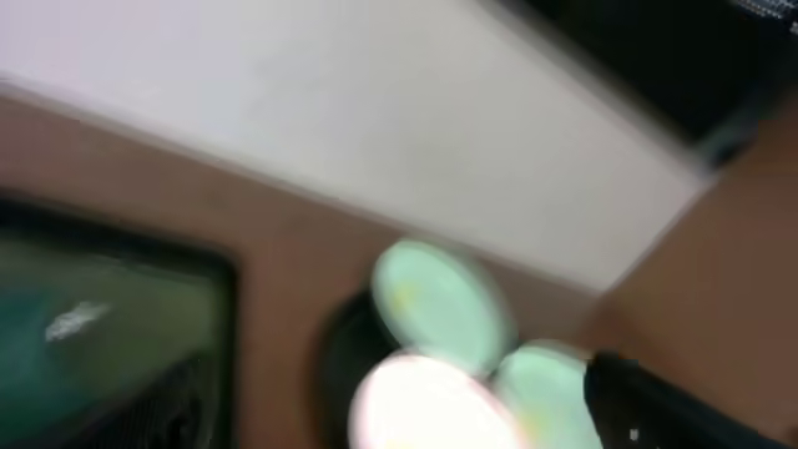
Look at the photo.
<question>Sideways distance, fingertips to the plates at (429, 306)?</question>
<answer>Right: 1.3 in</answer>
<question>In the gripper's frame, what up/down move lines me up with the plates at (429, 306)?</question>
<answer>Down: 9.2 in</answer>
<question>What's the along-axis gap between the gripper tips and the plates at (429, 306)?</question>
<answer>Approximately 13.0 in</answer>
